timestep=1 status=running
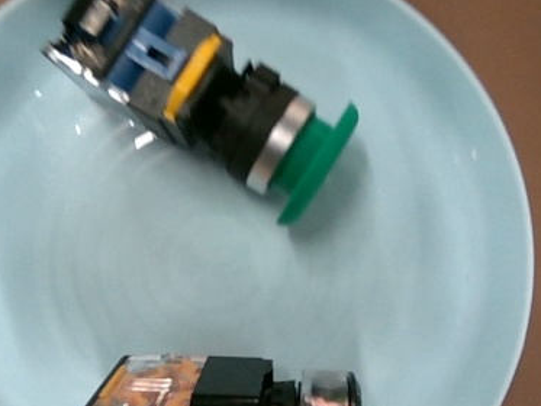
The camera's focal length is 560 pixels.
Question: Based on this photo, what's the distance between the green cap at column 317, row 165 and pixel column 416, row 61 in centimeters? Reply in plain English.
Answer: Around 5.2cm.

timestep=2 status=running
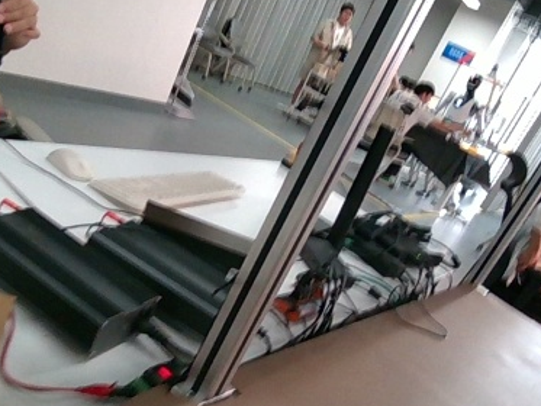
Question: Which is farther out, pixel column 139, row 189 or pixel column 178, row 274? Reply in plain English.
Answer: Pixel column 139, row 189, it's more distant.

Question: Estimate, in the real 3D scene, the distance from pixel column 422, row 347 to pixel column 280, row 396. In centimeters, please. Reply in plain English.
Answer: Just about 46.9cm.

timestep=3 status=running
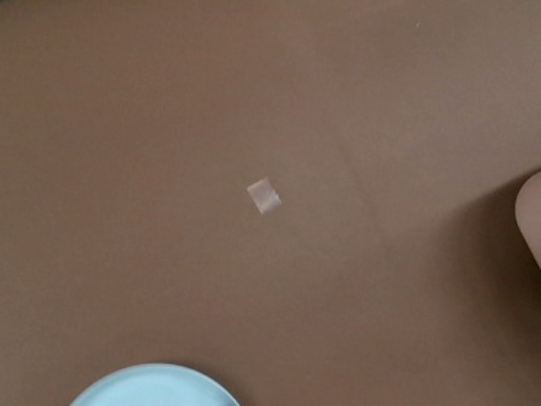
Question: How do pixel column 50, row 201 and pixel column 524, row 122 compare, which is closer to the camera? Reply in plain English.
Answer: Pixel column 50, row 201 is closer.

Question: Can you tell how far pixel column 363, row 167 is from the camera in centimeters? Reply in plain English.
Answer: Looks like 58.1cm.

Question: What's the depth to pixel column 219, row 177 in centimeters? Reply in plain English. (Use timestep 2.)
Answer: It's 145.1cm away.

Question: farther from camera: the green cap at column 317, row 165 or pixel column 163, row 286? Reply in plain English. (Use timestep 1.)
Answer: Pixel column 163, row 286 is farther.

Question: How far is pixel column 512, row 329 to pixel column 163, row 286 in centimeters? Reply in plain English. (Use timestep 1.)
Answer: About 10.4cm apart.

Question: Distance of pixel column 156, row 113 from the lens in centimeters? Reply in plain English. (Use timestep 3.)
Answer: It's about 55.7cm away.

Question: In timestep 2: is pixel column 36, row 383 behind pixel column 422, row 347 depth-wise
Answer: No.

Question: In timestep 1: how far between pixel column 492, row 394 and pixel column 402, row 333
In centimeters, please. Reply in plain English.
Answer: My estimate is 3.1cm.

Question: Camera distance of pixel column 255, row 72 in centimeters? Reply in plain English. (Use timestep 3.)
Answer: That's 58.4cm.

